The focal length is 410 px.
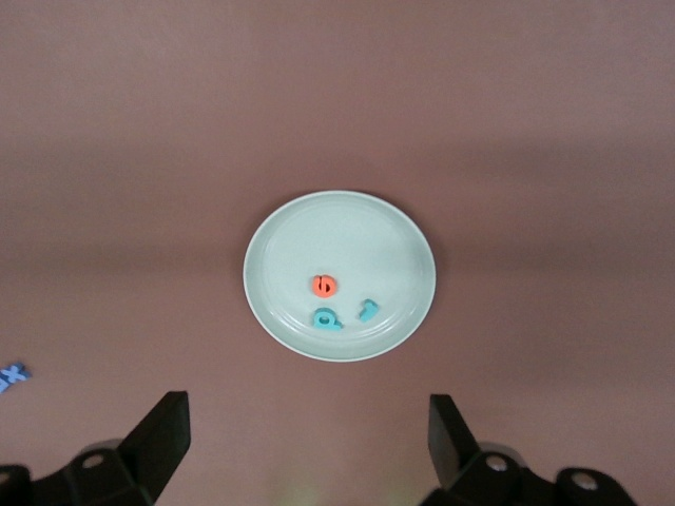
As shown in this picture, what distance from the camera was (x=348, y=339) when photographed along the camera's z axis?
0.47 meters

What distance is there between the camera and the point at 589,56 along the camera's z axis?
35.1 cm

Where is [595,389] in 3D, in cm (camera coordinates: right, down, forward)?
(30.9, 16.3, 48.9)

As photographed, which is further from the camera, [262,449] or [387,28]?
[262,449]

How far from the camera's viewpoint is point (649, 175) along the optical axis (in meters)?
0.39

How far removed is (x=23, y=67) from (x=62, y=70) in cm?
3.7

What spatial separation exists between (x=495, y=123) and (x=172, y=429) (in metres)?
0.36

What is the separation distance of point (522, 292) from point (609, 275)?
90mm

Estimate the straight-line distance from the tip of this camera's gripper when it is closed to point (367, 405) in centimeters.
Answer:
37.8

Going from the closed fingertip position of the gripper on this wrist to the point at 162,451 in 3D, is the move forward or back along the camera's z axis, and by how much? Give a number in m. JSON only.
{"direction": "back", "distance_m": 0.036}

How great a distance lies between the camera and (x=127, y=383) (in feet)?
1.71

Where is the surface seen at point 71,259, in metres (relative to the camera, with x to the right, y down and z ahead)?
(-0.301, 0.006, 0.452)

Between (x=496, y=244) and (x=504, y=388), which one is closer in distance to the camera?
(x=496, y=244)

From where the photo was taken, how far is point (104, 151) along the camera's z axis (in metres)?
0.40

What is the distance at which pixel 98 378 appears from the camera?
1.703 feet

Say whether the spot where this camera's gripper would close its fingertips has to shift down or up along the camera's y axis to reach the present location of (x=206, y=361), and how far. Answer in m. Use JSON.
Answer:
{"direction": "down", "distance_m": 0.071}

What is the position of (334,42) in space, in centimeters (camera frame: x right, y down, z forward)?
(-0.5, -18.6, 35.6)

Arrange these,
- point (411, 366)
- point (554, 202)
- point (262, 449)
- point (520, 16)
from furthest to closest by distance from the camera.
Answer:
point (262, 449) → point (411, 366) → point (554, 202) → point (520, 16)

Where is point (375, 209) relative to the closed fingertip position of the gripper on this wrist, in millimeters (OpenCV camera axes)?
(46, -105, 240)

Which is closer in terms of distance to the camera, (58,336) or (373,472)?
(58,336)

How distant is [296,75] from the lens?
367 mm

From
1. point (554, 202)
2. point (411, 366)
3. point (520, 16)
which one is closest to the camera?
point (520, 16)

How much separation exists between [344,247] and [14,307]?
402 mm

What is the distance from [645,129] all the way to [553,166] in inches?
3.34

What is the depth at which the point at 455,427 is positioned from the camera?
12.3 cm

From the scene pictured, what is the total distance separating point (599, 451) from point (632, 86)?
448mm

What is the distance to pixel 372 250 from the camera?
42.8 centimetres
